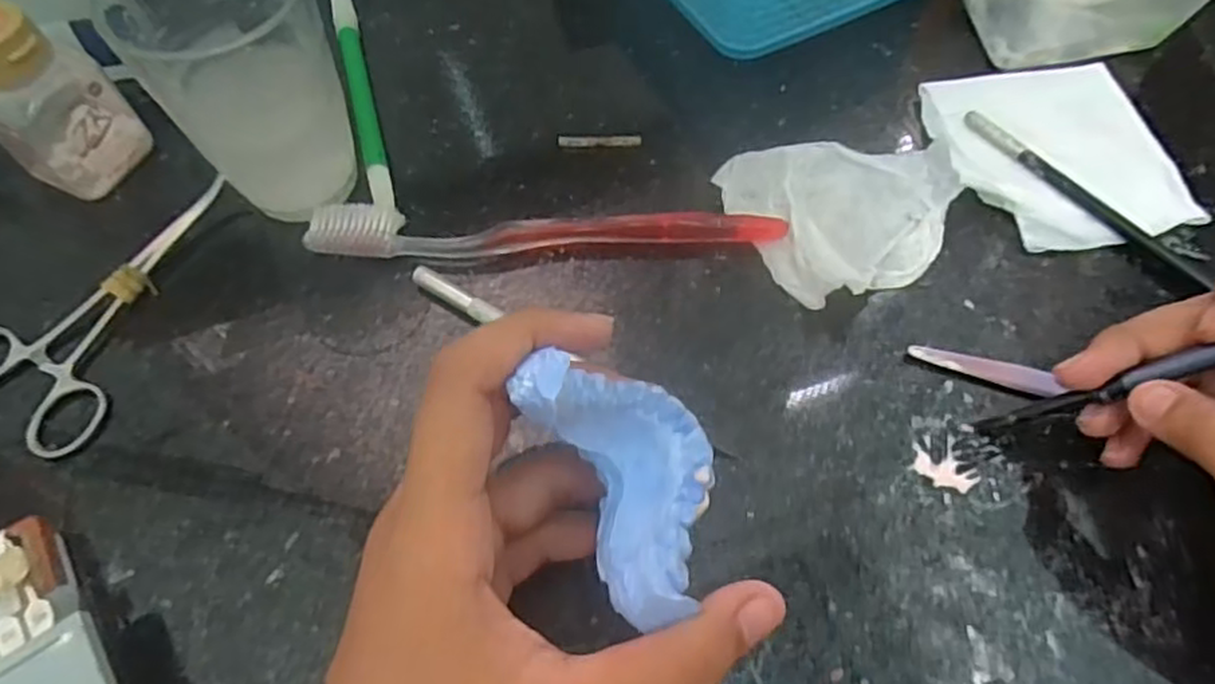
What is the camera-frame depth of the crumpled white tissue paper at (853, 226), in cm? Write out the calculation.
Opposite edges: (713, 184), (962, 184)
Real size across the view: about 10.0 cm
Size in the image = 962 - 713 = 249 px
Focal length: about 770 px
Depth = focal length * real size / size in the image = 770 * 10.0 / 249 = 30.9 cm
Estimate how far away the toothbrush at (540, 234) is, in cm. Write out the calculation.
Opposite edges: (308, 228), (778, 240)
Real size across the view: about 18.8 cm
Size in the image = sqrt((778 - 308)^2 + (240 - 228)^2) = 470 px
Depth = focal length * real size / size in the image = 770 * 18.8 / 470 = 30.8 cm
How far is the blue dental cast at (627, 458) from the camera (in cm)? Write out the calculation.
Opposite edges: (554, 347), (689, 618)
Real size across the view: about 7.4 cm
Size in the image = sqrt((689 - 554)^2 + (618 - 347)^2) = 303 px
Depth = focal length * real size / size in the image = 770 * 7.4 / 303 = 18.8 cm
